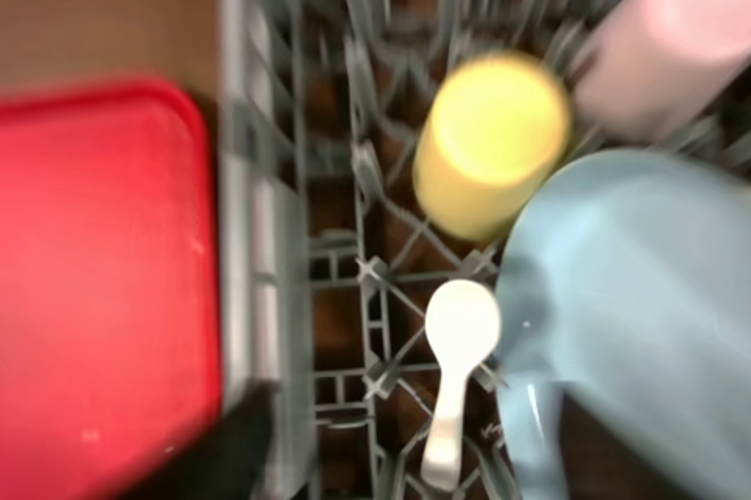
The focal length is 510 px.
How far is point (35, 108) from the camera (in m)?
0.342
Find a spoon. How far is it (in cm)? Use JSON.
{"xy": [452, 360], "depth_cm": 23.1}
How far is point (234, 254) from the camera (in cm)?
22.2
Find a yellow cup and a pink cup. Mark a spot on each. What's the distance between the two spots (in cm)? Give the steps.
Yellow cup: pixel (491, 136), depth ≈ 20.9 cm
Pink cup: pixel (681, 25), depth ≈ 20.9 cm
Difference across the image ≈ 9.2 cm
Depth difference = 20.9 − 20.9 = 0.0 cm
Straight-line distance = √(difference across the image² + depth difference²) = √(9.2² + 0.0²) = 9.2 cm
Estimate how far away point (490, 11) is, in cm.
31.8
